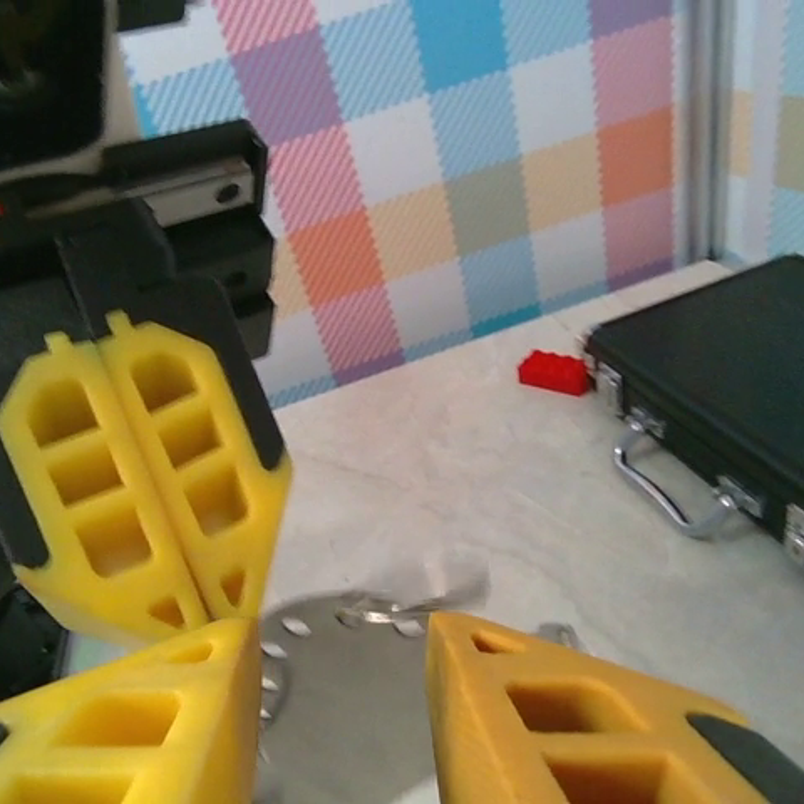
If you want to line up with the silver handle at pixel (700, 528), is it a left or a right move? Right.
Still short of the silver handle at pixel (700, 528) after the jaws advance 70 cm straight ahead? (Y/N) N.
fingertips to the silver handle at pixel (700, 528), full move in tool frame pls Right by 23.7 cm / down by 18.7 cm / forward by 27.8 cm.
